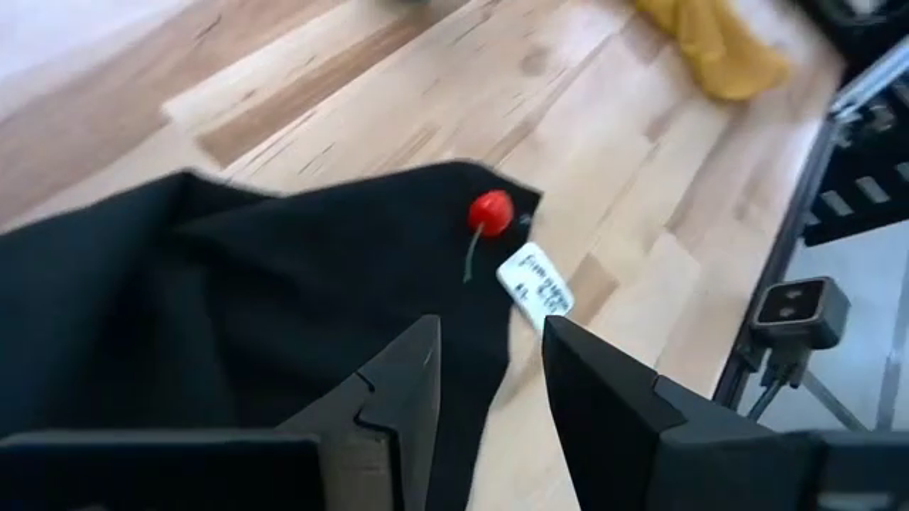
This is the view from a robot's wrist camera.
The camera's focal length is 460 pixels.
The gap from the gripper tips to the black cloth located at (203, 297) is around 13.7 centimetres.
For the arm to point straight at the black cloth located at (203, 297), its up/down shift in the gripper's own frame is 2.3 centimetres down.
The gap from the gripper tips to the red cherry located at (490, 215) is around 16.1 centimetres.
